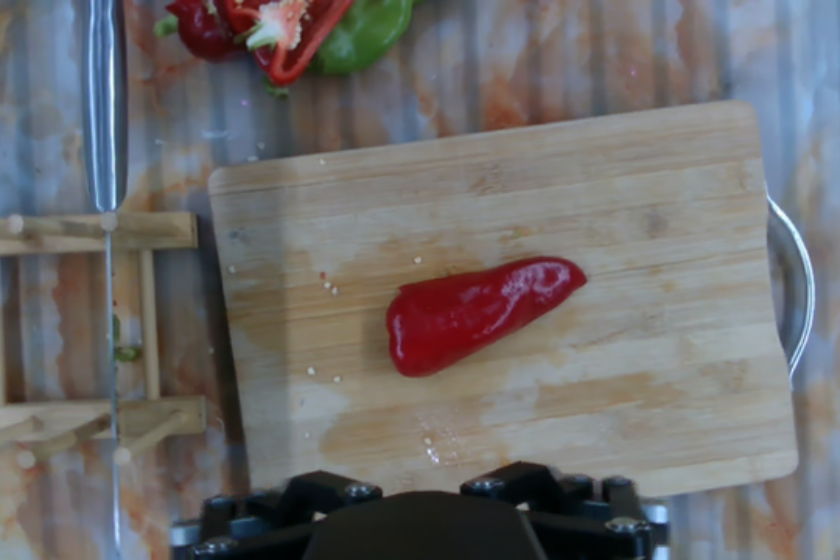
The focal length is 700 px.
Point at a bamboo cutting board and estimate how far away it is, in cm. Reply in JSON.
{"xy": [633, 388], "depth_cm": 43.6}
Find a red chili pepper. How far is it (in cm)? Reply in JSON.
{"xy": [455, 313], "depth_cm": 41.2}
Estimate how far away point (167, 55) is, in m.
0.443
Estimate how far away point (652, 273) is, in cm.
43.4
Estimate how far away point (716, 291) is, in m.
0.435
